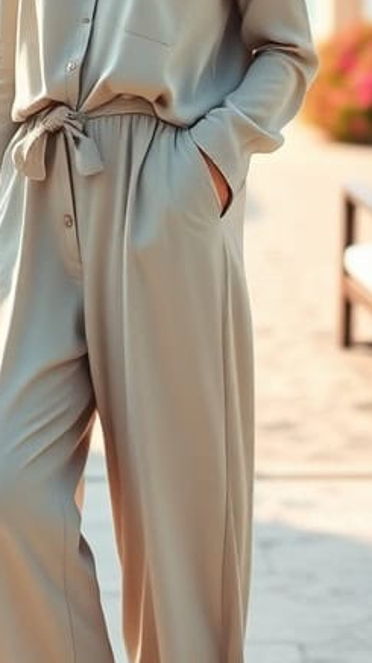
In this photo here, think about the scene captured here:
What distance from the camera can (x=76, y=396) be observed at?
3.24 m

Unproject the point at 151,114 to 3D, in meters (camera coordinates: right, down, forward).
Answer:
(-0.05, -0.32, 3.22)

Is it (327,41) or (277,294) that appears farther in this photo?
(327,41)

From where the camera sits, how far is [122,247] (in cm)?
318

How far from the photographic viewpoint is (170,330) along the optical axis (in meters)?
3.18

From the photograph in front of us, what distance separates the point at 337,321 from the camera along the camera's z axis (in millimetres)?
8612

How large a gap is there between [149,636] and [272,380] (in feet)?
14.4

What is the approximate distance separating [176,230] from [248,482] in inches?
16.7

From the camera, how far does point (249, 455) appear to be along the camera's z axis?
3334 mm

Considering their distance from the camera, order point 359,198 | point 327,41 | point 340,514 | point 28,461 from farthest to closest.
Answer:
1. point 327,41
2. point 359,198
3. point 340,514
4. point 28,461

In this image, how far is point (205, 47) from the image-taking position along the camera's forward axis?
128 inches

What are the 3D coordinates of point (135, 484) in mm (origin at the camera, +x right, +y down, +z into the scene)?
(-75, 227, 3221)

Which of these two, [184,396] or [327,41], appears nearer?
[184,396]

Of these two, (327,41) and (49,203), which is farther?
(327,41)

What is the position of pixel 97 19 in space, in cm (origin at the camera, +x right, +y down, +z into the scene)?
(-13, -47, 321)

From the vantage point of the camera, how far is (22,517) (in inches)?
123

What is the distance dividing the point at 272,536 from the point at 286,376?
2.13m

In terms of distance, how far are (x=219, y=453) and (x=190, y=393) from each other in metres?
0.10

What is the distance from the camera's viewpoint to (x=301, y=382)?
7680 mm

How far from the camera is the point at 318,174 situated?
14.0 metres

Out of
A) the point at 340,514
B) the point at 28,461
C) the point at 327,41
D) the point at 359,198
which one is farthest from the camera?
the point at 327,41

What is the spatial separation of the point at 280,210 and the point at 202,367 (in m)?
9.01

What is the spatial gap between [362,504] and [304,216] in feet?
19.9
